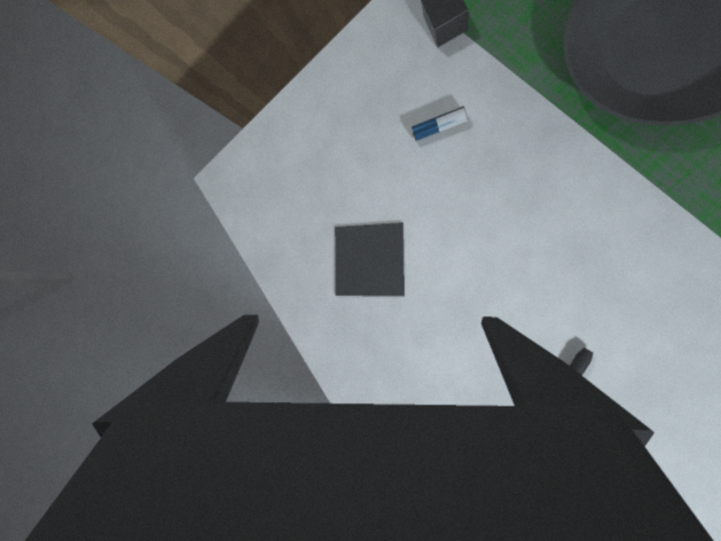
Looking through the camera, the battery at pixel (439, 123) is about three hundred eleven millimetres away.
Seen from the camera, the block at pixel (445, 16) lies at a depth of two hundred ninety-nine millimetres.
The range from the camera to the plate at pixel (651, 55) is two hundred sixty-eight millimetres.
The z-distance from the camera to pixel (10, 517) is one thousand six hundred sixty-eight millimetres.
Along the camera's viewing axis, pixel (253, 78) is six hundred eighty-seven millimetres out.
The camera's distance to pixel (390, 304) comes out to three hundred thirty-five millimetres.
Relative to the camera, the tile at pixel (369, 259) sits at a depth of three hundred forty-one millimetres.
